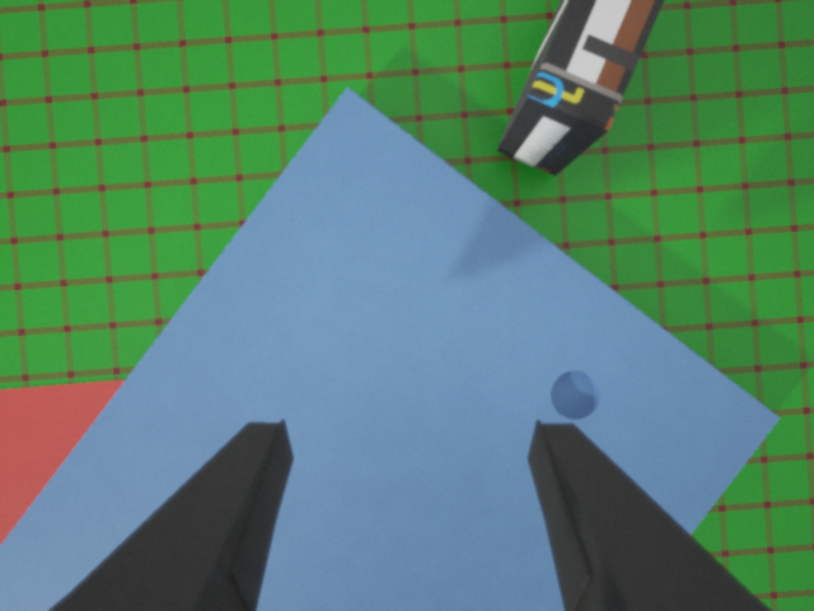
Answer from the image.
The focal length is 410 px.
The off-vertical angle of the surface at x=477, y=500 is 90 degrees.
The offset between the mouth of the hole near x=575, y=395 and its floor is 0.004 m.
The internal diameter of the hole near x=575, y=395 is 0.013 m.
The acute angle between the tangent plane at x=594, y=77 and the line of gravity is 90 degrees.
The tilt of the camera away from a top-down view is 0 degrees.
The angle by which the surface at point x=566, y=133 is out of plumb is 0 degrees.
